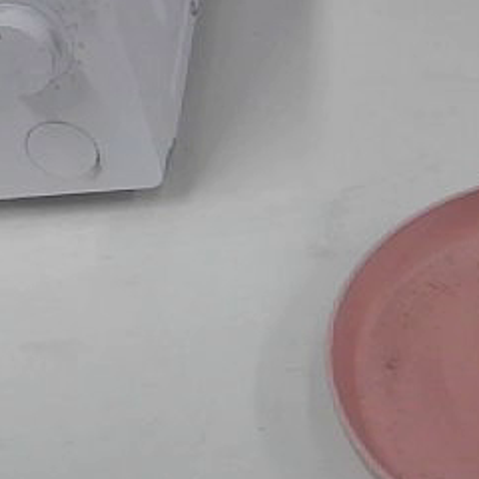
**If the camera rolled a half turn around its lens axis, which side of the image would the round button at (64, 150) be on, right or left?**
Right

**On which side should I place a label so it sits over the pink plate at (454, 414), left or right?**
Right

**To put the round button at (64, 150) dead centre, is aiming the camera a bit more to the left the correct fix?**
Yes

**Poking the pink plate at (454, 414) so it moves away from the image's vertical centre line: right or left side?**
Left

